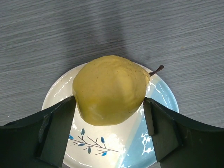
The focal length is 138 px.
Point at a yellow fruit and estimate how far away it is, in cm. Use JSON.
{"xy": [110, 87], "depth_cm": 12.3}
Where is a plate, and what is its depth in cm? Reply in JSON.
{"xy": [139, 146], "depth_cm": 22.9}
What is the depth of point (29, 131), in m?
0.068
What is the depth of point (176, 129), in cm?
8.0
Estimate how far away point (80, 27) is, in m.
0.172
